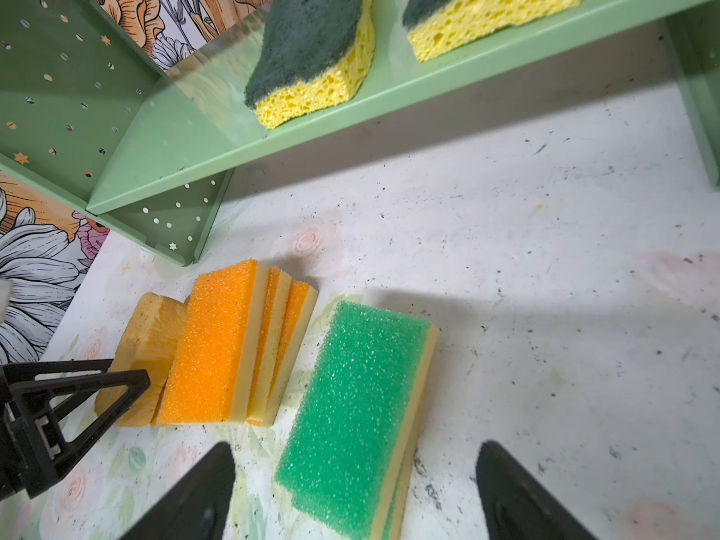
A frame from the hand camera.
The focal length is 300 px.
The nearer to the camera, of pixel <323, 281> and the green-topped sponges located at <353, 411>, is the green-topped sponges located at <353, 411>.
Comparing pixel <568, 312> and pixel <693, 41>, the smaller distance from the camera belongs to pixel <568, 312>.
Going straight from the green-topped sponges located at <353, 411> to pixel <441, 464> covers 6 centimetres.
